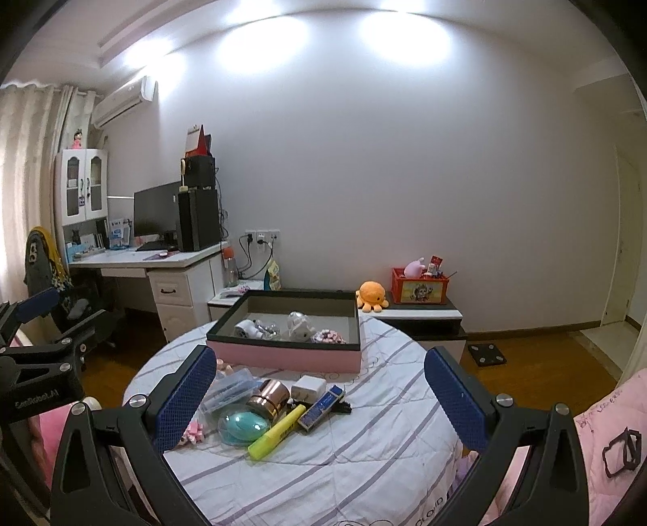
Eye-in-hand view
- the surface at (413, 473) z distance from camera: 20.2 centimeters
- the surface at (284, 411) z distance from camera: 31.7 centimeters
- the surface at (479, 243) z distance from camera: 142.3 centimeters
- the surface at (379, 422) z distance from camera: 28.8 centimeters
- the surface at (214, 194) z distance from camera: 144.4 centimeters
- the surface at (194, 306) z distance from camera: 123.4 centimeters
